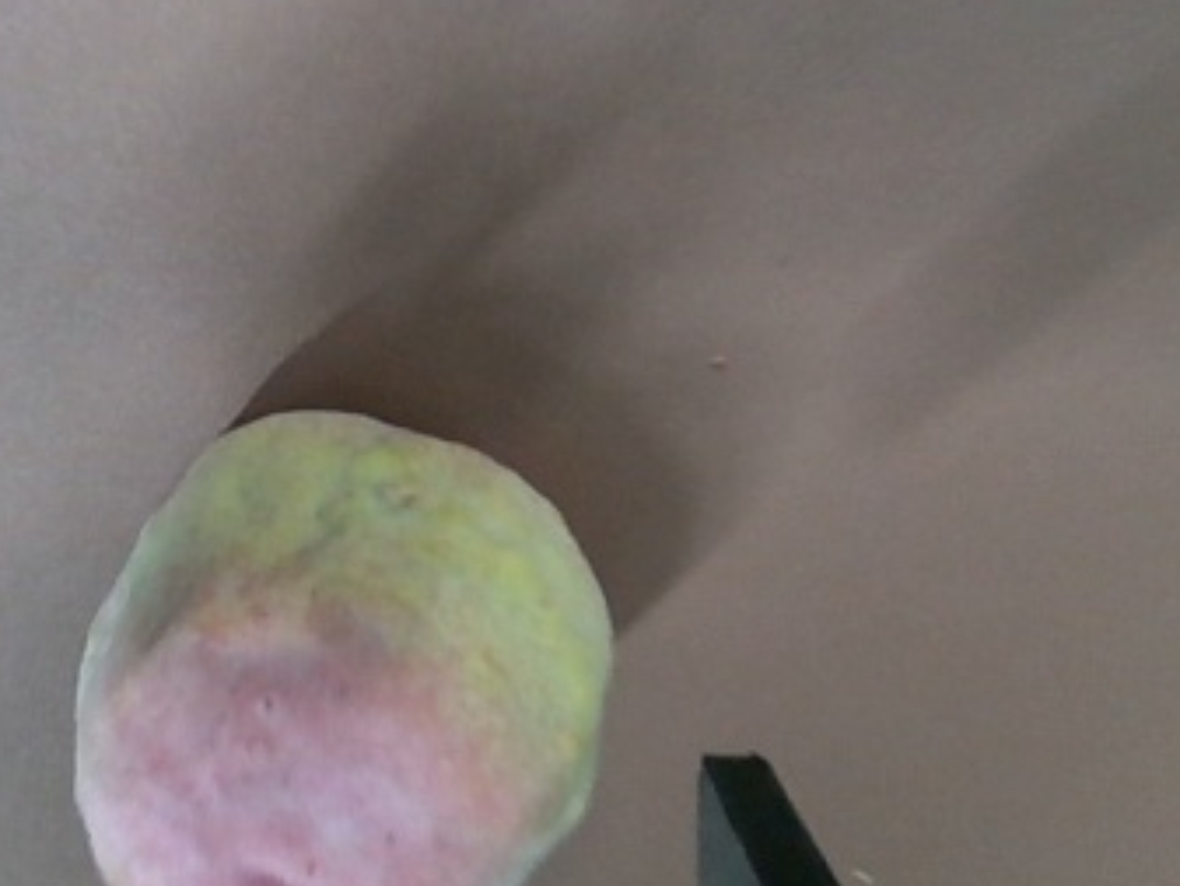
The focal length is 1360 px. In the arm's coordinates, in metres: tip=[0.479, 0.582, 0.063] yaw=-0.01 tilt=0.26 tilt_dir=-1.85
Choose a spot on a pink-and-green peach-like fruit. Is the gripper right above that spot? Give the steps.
Pink-and-green peach-like fruit: pixel (348, 646)
Where the gripper would land: (300, 785)
Offset right in the image ≈ 0.006 m
Offset up in the image ≈ 0.019 m
Image right, in the arm's axes = (cos(yaw), sin(yaw)) = (cos(-0.01), sin(-0.01)) = (1.000, -0.010)
Image up, in the arm's axes = (-sin(yaw), cos(yaw)) = (0.010, 1.000)
Move = offset right * image right + offset up * image up = 0.006 * (1.000, -0.010) + 0.019 * (0.010, 1.000) = (0.006, 0.019) m
Goal = tip + move = (0.479, 0.582) + (0.006, 0.019) = (0.485, 0.601) m
Length of the move = sqrt(0.006^2 + 0.019^2) = 0.01992 m
Lined up (within 0.02 m)? 0.01992 < 0.02, so yes
